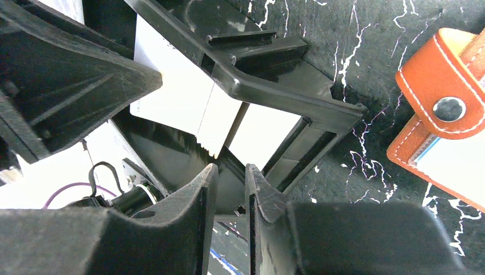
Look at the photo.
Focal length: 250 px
(1) What is the separation between the fingertips and the card holder at x=441, y=74?
Solution: 10.9 centimetres
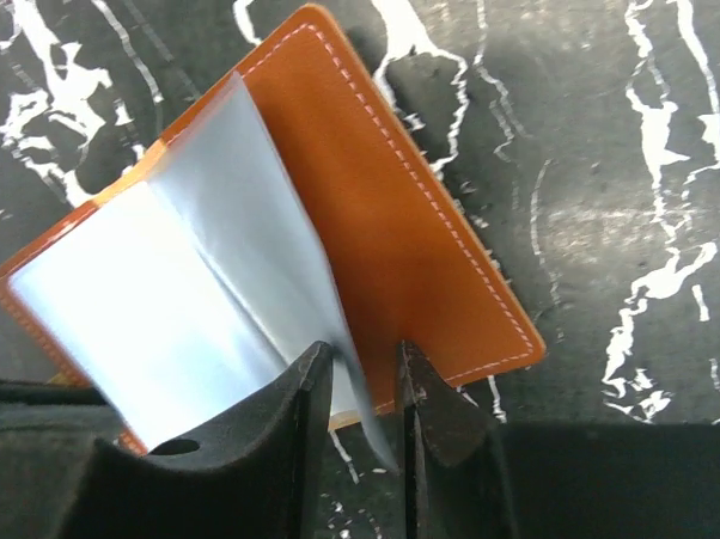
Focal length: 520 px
(2) What is the separation between the fingertips and the orange-brown leather cover at x=422, y=289?
Solution: 2.6 centimetres
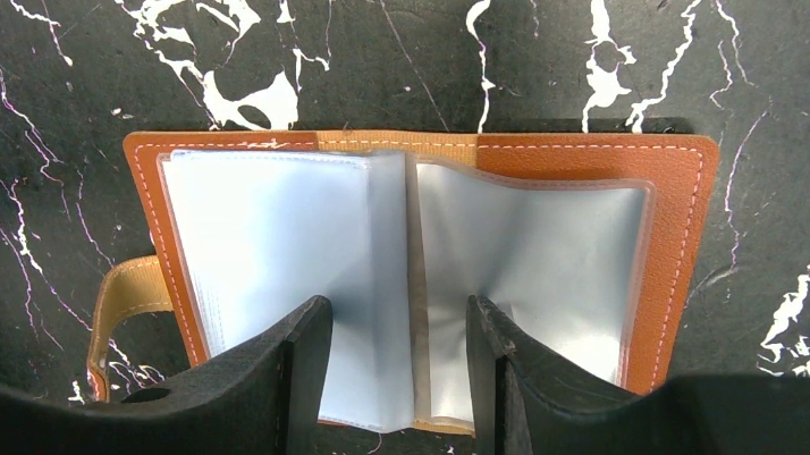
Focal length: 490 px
(3) What is the separation between the fingertips and the orange-brown leather cover at x=669, y=159?
Solution: 8.5 centimetres
